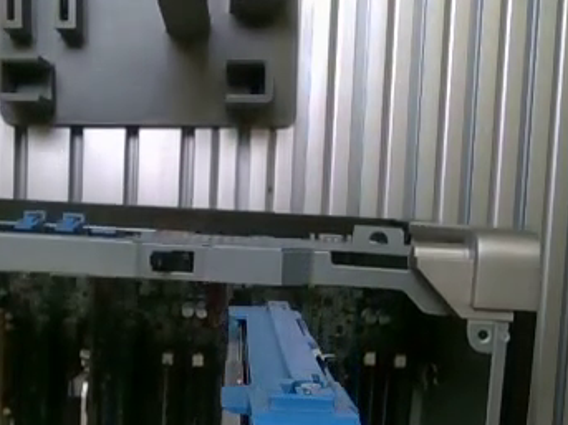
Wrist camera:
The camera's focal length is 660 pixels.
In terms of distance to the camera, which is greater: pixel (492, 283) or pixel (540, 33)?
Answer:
I think pixel (540, 33).
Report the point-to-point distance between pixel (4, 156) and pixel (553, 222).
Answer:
That's roughly 39.5cm.
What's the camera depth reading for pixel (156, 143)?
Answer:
46.0cm.
